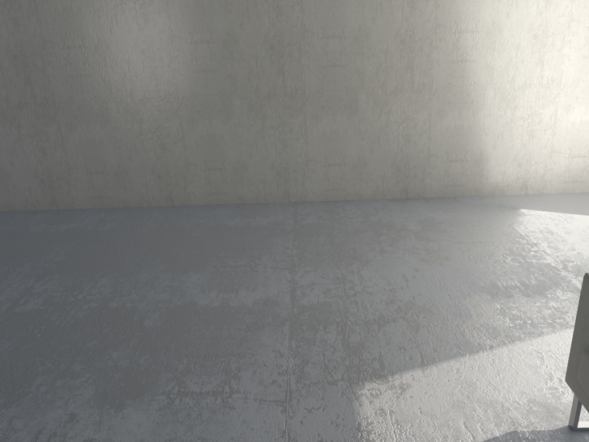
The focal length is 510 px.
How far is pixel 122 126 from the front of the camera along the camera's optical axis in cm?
414

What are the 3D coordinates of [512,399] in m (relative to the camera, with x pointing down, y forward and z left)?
(0.70, 1.99, -0.85)

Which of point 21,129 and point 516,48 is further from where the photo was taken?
point 21,129

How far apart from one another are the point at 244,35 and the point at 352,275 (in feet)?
6.78

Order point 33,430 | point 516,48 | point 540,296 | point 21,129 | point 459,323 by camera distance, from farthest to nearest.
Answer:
point 21,129
point 516,48
point 540,296
point 459,323
point 33,430

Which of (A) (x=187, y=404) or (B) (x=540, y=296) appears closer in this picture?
(A) (x=187, y=404)

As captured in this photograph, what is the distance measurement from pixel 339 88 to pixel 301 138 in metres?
0.49

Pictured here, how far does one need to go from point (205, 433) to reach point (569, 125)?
146 inches

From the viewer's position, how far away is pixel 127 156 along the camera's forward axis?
4.23 m

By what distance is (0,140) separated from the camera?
4194 millimetres

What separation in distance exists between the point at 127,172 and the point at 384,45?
2.32 meters

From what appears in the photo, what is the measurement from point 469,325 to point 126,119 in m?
3.06

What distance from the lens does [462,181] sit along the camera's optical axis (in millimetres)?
4271

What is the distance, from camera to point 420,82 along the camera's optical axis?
13.1 feet

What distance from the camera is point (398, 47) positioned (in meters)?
3.90

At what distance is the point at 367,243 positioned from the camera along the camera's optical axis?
3.47 meters

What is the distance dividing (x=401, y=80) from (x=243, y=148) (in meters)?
1.37

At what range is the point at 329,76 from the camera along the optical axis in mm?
3987

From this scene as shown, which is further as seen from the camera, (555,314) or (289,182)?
(289,182)

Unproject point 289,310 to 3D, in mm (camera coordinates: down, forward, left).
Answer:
(470, 2678, 26)

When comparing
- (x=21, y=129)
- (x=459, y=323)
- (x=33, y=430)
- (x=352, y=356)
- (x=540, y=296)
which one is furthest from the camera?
(x=21, y=129)

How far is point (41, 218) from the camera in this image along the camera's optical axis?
13.8 ft

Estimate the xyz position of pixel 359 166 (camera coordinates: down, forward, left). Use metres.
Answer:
(-0.45, 4.24, -0.54)
